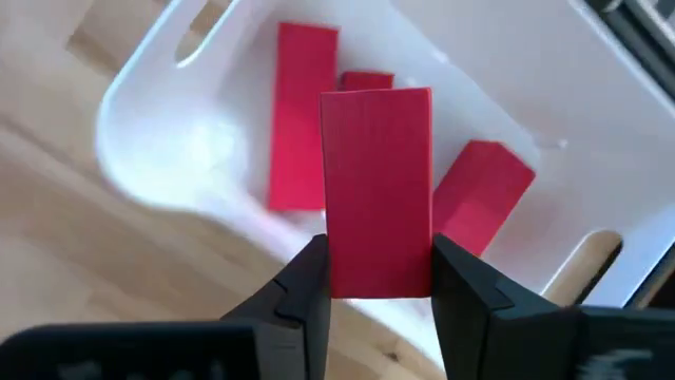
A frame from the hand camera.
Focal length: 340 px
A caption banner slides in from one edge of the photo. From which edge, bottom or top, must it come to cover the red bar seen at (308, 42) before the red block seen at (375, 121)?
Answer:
top
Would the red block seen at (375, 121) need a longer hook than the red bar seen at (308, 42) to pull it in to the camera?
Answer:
no
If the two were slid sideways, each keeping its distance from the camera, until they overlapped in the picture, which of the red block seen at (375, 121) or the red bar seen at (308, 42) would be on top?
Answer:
the red block
